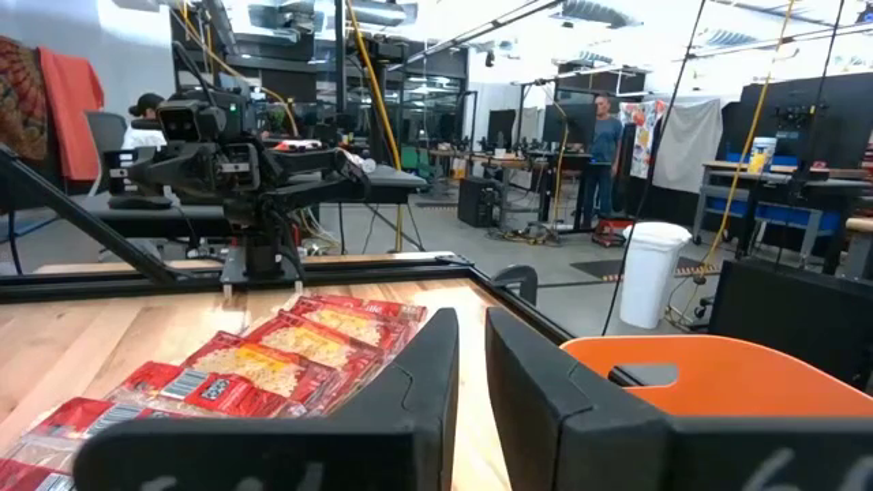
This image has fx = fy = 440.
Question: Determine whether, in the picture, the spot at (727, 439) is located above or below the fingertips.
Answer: below

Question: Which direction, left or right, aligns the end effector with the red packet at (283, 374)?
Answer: left

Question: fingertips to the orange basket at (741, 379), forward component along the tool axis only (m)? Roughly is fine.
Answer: 0.19 m

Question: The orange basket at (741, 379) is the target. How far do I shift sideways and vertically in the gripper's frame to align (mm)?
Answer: 228 mm to the right, 159 mm down

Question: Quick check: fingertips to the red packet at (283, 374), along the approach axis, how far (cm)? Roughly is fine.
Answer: 25 cm

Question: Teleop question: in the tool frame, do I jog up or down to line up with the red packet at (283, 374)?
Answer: down

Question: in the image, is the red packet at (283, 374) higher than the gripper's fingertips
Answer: no

